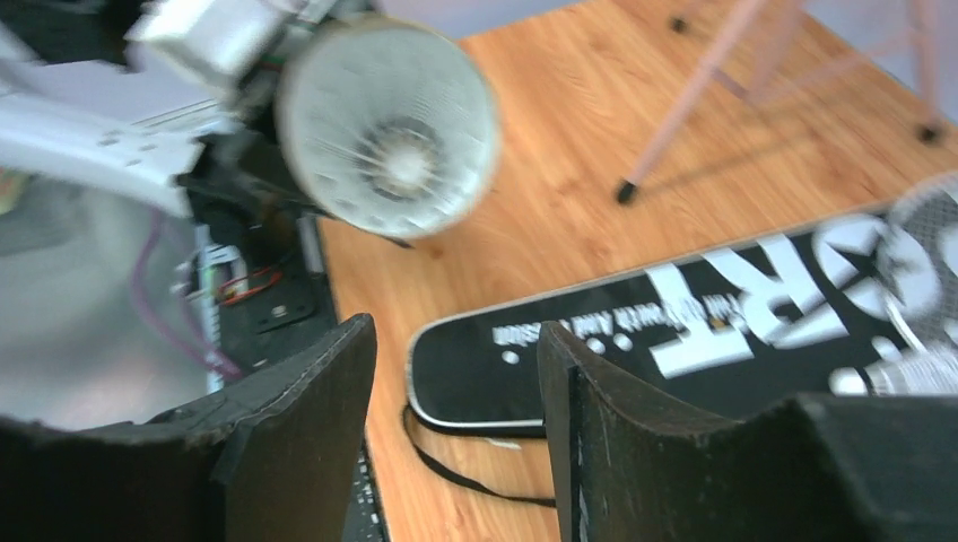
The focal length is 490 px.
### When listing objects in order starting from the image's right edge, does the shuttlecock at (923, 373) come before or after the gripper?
Before.

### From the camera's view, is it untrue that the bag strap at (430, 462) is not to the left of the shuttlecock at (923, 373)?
Yes.

